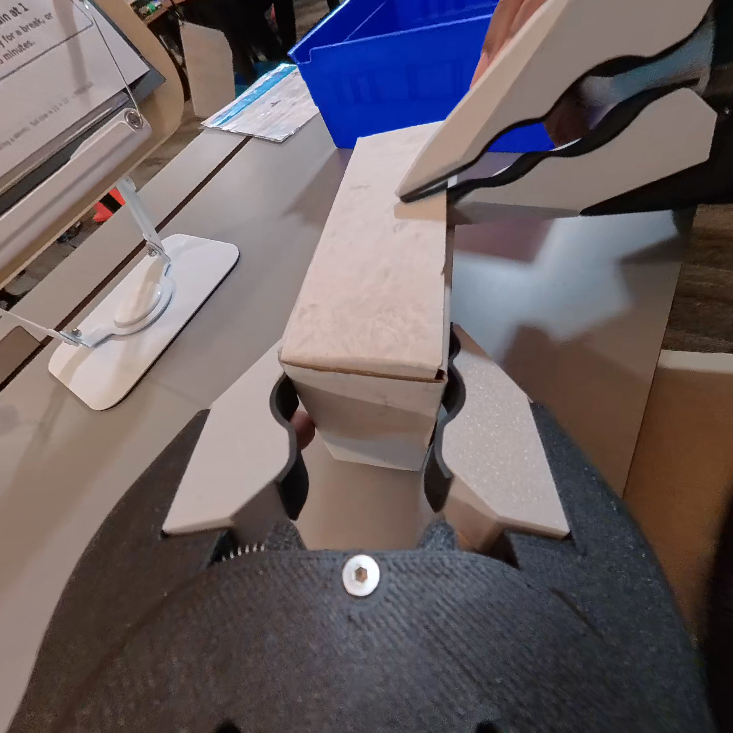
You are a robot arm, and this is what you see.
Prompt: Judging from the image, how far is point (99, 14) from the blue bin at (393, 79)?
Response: 0.232 m.

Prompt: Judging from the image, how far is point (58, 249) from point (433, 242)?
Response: 3.595 m.

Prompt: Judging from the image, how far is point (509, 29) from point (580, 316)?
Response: 0.155 m.

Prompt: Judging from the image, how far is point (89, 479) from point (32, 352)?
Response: 0.258 m.

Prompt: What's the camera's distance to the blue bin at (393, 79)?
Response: 0.297 m.

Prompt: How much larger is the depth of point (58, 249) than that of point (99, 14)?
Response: 2.278 m.

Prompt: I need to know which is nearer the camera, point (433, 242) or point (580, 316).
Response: Point (433, 242).

